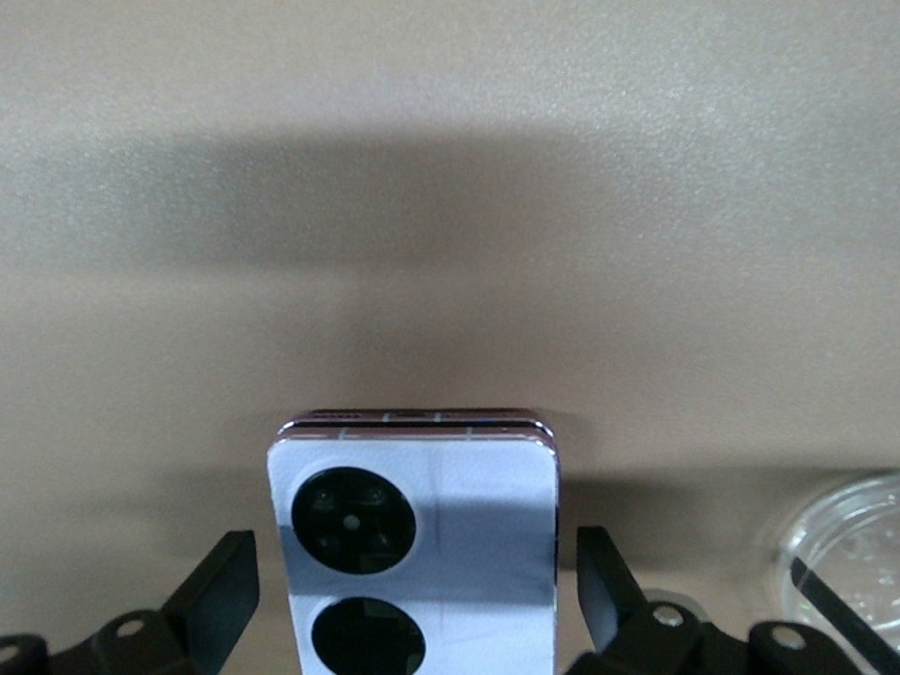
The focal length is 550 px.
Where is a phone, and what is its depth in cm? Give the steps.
Position in the image: (416, 513)
Edges: (281, 542), (556, 542)
Size in the image = 556 - 281 = 275 px
Real size: about 7.0 cm
Depth = focal length * real size / size in the image = 550 * 7.0 / 275 = 14.0 cm
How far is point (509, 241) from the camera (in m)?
0.126
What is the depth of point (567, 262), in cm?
12.7
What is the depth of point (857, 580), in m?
0.142
